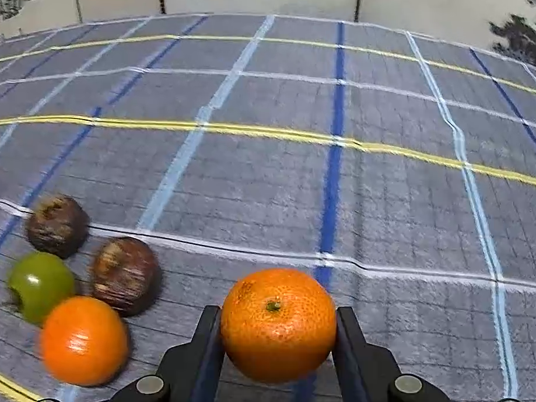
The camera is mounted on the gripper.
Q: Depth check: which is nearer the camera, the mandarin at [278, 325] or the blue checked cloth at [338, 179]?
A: mandarin
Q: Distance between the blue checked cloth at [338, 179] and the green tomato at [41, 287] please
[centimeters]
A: 18.5
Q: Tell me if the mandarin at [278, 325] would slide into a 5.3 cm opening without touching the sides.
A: yes
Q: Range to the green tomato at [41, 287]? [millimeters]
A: 139
